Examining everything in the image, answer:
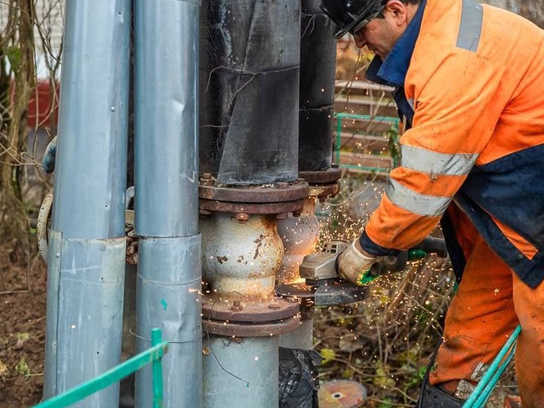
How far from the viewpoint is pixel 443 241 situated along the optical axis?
4085 mm

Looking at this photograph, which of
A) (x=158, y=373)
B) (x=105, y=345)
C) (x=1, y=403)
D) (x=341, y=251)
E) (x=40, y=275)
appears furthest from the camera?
(x=40, y=275)

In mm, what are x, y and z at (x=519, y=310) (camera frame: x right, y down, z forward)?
(981, 423, 3534)

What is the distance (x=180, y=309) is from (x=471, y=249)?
1505mm

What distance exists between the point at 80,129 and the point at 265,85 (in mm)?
695

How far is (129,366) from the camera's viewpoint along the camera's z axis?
7.63 feet

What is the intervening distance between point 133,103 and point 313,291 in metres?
1.02

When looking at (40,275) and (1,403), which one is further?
(40,275)

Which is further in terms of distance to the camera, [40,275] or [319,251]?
[40,275]

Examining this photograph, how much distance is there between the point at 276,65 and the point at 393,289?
267cm

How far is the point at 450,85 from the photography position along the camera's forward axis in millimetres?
3125

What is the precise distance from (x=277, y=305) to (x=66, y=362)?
80 centimetres

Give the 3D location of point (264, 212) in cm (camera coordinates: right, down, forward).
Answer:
(-3, 3, 331)

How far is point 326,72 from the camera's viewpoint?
3.81 m

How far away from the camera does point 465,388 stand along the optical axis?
4.04 meters

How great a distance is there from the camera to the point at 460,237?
403 centimetres

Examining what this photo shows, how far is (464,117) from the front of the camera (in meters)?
3.13

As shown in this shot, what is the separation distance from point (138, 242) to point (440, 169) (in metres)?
1.11

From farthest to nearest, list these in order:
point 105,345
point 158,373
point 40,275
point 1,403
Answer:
point 40,275
point 1,403
point 105,345
point 158,373

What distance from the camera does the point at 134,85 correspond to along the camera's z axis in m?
3.14

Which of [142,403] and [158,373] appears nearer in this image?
[158,373]

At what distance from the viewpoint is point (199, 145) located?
11.0 ft

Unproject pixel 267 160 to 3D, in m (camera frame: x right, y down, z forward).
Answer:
(-0.02, -0.16, 3.37)
